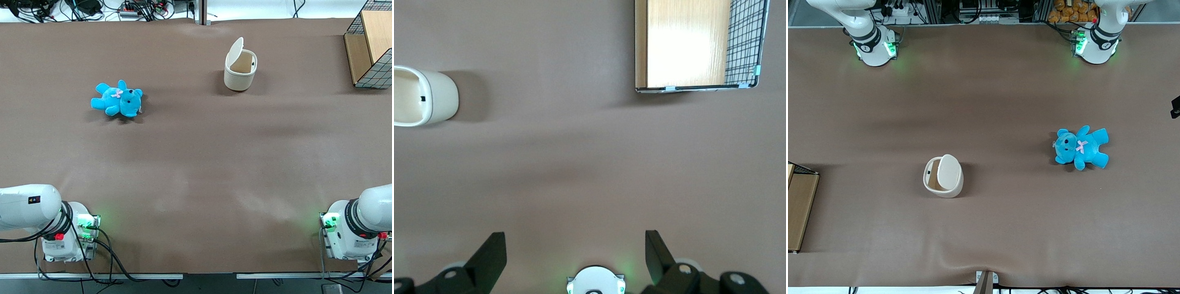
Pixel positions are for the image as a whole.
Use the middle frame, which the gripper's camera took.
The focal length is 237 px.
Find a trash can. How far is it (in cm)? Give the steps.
Position in the image: (436, 94)
Opposite edges: (426, 70), (426, 123)
Size in the image = 123 - 70 = 53 px
Real size ≈ 11.8 cm
Distance from the camera = focal length * real size / size in the image = 237 * 11.8 / 53 = 52.8 cm
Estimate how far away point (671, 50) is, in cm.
45.2
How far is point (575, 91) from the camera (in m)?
0.631
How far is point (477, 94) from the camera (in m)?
0.637
